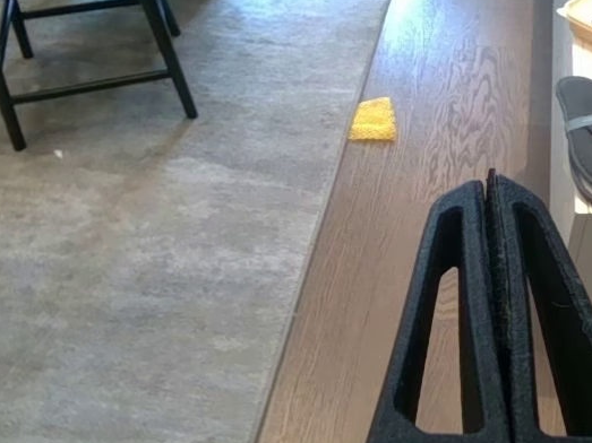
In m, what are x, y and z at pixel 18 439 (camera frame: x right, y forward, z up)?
(-0.461, 1.316, -0.369)

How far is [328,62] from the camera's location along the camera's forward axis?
1.96 m

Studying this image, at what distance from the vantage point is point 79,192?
5.620ft

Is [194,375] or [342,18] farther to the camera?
[342,18]

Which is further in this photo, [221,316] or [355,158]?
[355,158]

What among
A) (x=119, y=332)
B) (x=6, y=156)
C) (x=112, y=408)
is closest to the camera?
(x=112, y=408)

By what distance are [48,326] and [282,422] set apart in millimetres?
504

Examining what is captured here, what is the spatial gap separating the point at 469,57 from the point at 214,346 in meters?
1.06

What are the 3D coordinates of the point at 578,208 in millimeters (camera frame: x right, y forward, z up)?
(404, 997, 20)

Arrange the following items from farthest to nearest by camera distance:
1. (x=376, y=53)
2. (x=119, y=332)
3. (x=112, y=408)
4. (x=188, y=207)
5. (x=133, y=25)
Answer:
(x=133, y=25), (x=376, y=53), (x=188, y=207), (x=119, y=332), (x=112, y=408)

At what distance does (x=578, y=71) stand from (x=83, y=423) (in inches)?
41.11

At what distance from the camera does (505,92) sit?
181.9 cm

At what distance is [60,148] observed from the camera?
1.82 meters

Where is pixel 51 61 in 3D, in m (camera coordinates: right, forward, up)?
(-0.638, 2.074, 0.426)

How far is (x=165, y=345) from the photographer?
1.41 m

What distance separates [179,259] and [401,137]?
0.59 metres

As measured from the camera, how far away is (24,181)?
1761mm

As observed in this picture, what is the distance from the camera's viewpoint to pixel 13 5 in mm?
1877

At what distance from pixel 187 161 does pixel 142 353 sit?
20.53 inches

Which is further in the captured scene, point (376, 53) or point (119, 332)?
point (376, 53)

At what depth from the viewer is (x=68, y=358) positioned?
141.5cm

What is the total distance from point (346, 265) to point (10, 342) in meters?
0.64

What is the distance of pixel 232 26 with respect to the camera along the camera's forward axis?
212.0 centimetres
